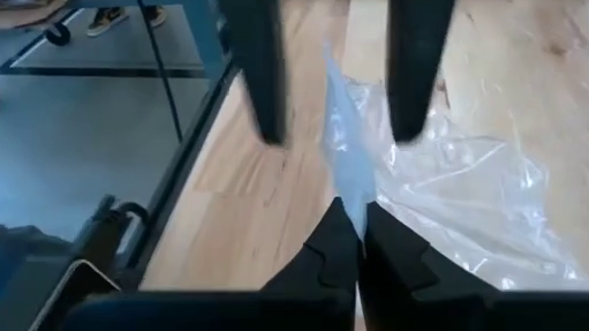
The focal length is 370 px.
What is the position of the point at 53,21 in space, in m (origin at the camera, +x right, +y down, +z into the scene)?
(-0.984, -0.591, 1.575)

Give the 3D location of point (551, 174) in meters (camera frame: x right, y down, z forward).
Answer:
(0.163, 0.006, 0.225)

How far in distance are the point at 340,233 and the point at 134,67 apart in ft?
6.69

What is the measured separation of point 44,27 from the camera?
1561 millimetres

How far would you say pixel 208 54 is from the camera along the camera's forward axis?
128.9cm

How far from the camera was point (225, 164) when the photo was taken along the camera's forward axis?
0.27 metres

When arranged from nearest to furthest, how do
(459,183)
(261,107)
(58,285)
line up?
(261,107) < (58,285) < (459,183)

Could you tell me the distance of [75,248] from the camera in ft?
0.60

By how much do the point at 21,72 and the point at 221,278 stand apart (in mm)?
2353

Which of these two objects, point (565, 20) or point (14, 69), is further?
point (14, 69)

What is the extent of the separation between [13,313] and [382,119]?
0.23 meters

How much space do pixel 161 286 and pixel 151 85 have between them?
1707 millimetres

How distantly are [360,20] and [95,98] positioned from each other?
1.68 m

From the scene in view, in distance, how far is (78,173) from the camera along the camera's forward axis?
1.43 m

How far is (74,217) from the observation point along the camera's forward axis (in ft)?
4.23

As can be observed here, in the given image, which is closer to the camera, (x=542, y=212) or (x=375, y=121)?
(x=542, y=212)

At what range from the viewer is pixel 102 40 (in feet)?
7.01

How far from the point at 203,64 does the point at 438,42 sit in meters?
1.34

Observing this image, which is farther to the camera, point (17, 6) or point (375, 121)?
point (17, 6)

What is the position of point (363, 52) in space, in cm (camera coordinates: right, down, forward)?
(6.6, -10.7, 34.8)

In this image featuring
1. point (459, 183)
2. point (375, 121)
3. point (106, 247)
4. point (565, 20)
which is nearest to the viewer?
point (106, 247)

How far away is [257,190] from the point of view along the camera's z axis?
0.824ft

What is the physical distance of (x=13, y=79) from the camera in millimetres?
1986
